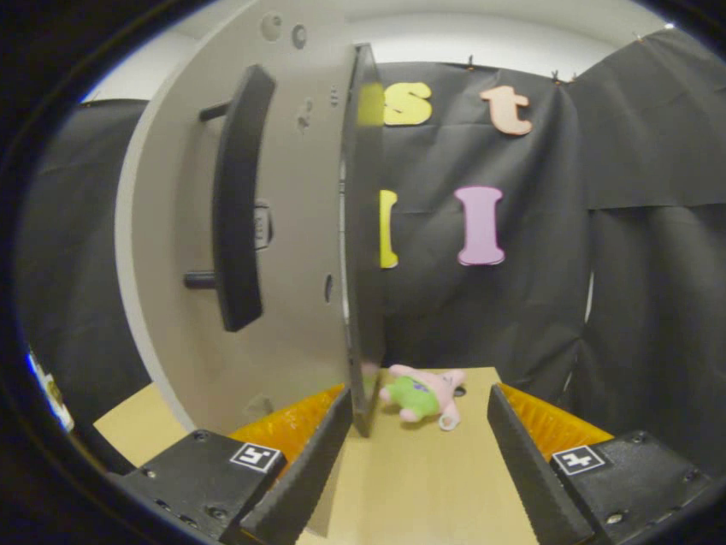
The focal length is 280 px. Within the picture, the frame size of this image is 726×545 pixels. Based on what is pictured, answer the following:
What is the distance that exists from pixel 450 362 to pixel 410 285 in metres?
0.352

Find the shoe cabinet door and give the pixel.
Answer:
(293, 253)

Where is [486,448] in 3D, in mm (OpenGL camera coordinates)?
(248, -451, -440)

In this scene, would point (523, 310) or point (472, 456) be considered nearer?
point (472, 456)

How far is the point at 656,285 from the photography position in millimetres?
395

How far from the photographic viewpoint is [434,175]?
827 mm

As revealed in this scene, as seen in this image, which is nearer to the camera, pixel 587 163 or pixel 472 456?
pixel 472 456

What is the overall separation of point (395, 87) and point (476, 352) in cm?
116.6

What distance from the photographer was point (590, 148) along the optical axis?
0.571m

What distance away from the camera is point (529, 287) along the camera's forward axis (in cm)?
77.2

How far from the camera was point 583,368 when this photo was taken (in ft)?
2.186

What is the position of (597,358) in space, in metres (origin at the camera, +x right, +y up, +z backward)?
(0.745, -0.323, -0.610)

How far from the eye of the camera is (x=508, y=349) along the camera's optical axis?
822mm

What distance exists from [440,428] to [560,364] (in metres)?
0.564

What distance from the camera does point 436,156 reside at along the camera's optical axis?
81.6 centimetres

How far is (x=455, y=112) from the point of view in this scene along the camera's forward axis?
0.766m

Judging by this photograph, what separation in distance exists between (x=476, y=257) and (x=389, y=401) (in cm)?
56.1

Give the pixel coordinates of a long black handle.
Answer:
(237, 198)

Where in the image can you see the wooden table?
(413, 493)
